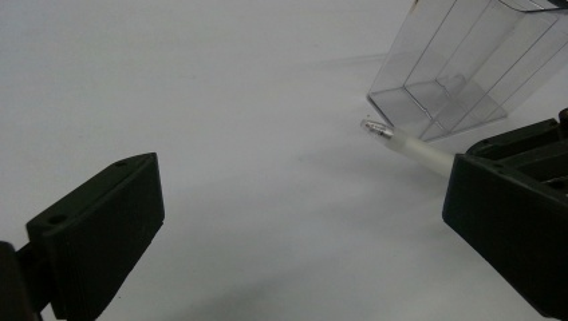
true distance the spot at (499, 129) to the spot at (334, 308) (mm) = 220
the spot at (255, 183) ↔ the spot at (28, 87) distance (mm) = 162
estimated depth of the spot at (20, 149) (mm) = 161
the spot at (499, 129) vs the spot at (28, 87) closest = spot at (28, 87)
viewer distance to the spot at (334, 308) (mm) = 141
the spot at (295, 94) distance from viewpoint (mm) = 232
